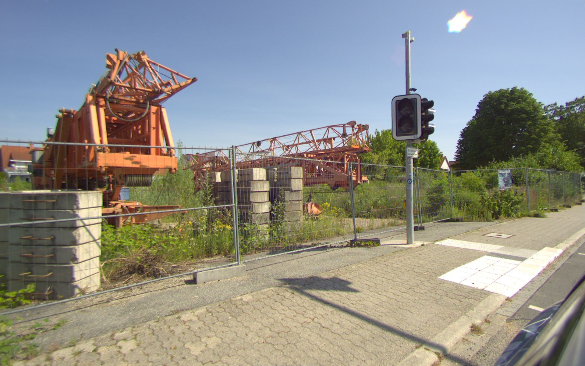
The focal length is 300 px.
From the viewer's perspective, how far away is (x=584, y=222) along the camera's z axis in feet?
34.5

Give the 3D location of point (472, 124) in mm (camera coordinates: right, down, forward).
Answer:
(28969, -8292, 47760)

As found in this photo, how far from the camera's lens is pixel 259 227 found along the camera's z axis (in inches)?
319

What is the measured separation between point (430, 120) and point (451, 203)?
655 centimetres

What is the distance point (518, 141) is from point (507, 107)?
4.68 meters

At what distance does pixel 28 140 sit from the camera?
338cm

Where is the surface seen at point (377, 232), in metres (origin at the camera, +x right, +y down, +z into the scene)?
(2.81, 1.60, 9.56)

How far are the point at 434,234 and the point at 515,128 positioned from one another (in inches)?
1678

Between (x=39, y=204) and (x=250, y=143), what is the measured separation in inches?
502

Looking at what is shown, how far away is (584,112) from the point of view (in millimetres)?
43174

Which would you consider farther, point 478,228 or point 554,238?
point 478,228

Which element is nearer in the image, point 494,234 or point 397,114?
point 397,114

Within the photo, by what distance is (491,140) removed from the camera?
4372cm

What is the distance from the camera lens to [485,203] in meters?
12.4

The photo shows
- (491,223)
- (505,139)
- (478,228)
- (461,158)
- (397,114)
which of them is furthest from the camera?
(461,158)

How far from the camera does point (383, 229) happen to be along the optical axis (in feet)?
33.2

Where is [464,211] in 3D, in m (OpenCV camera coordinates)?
(7.02, 1.22, 12.04)

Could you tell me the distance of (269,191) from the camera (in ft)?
28.6

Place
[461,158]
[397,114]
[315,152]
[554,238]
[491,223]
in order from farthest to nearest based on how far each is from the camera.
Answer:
[461,158] → [315,152] → [491,223] → [554,238] → [397,114]

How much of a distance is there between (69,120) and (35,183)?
420 cm

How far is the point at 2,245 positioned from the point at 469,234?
383 inches

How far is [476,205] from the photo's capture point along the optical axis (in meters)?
12.1

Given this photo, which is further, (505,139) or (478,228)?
(505,139)
